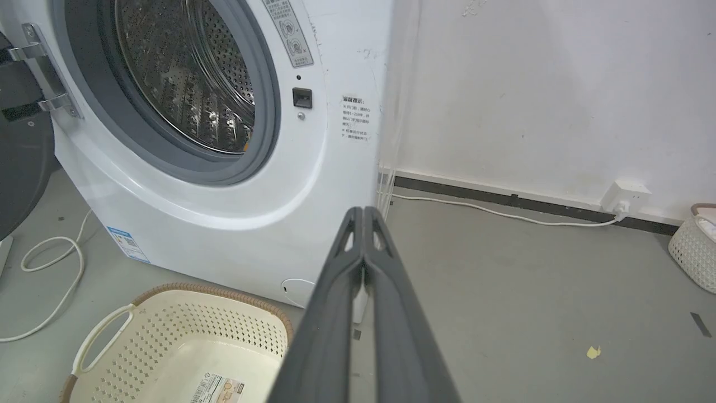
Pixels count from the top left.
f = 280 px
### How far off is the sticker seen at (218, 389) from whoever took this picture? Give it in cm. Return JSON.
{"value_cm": 49.2}

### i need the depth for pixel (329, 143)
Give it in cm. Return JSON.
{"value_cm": 32.5}

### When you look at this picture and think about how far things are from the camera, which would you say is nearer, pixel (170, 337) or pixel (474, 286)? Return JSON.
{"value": "pixel (170, 337)"}

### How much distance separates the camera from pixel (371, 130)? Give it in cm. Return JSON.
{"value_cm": 30.1}

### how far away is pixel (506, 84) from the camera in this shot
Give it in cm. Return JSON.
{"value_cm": 71.7}

